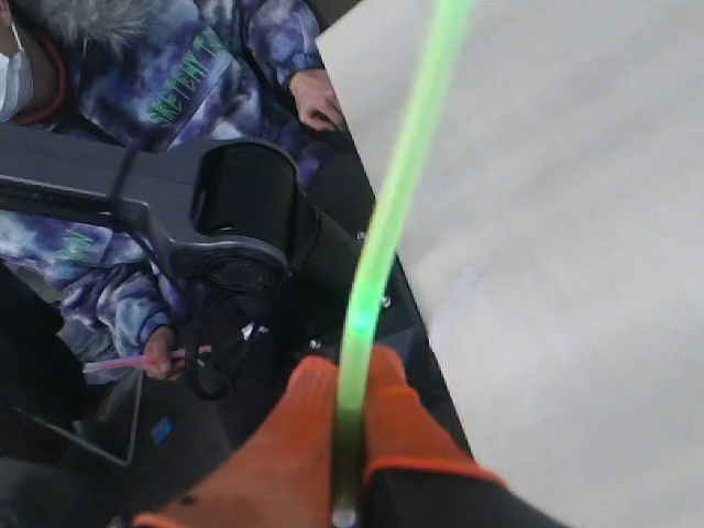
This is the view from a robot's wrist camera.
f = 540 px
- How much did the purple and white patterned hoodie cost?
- The photo doesn't show what the hoodie cost, so I can't tell.
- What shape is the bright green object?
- Long, thin and slightly curved.
- The surface at 464,106 and the person at pixel 133,78: which is further from the camera?
- the person at pixel 133,78
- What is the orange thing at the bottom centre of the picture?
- It looks like the orange fingers of a gripper.
